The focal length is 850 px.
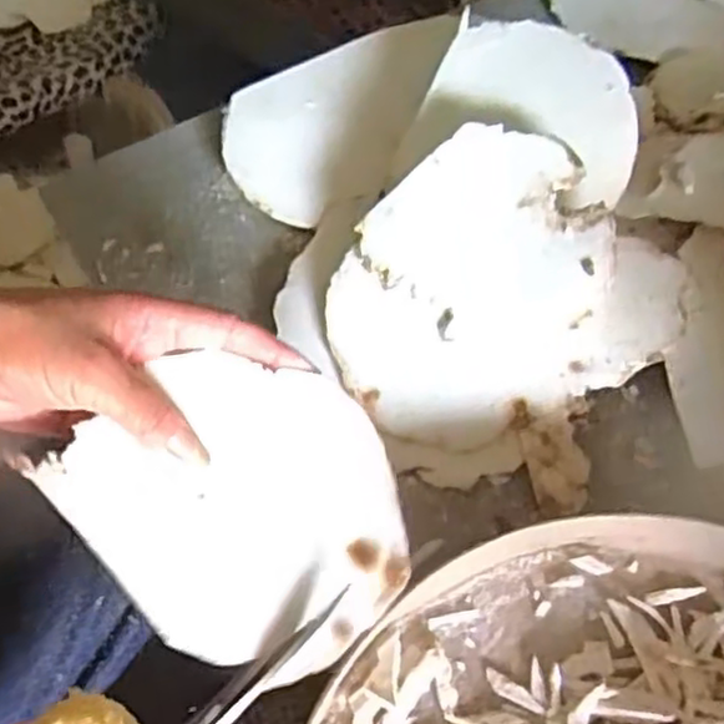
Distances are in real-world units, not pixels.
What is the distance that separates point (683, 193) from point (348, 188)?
18.8 cm

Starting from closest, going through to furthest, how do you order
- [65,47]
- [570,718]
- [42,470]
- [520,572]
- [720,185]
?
[42,470] → [570,718] → [520,572] → [720,185] → [65,47]

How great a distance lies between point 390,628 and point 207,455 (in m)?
0.120

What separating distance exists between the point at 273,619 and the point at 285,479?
0.195 ft

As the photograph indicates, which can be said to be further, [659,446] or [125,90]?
[125,90]

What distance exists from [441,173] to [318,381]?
0.543ft

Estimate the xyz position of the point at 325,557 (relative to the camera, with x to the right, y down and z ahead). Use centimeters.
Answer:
(-1.5, 8.0, 34.4)

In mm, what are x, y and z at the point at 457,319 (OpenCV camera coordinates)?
(50, -22, 458)

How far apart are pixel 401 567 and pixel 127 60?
83.4 centimetres

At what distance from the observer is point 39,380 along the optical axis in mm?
316

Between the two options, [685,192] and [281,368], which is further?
[685,192]

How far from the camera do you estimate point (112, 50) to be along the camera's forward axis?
99.4 centimetres

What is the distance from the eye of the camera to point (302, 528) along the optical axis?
0.348 m

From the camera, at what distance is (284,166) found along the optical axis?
0.535 m

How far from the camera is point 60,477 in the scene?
12.87 inches

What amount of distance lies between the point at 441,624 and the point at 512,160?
0.247 m

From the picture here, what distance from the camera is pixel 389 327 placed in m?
0.462

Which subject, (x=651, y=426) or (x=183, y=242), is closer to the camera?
(x=651, y=426)

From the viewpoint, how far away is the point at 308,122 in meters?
0.555

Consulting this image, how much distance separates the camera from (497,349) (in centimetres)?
45.1

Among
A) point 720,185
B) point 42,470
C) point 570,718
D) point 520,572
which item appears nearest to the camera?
point 42,470

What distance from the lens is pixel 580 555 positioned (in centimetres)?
40.8

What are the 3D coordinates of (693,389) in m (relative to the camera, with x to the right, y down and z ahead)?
(0.174, 0.015, 0.465)
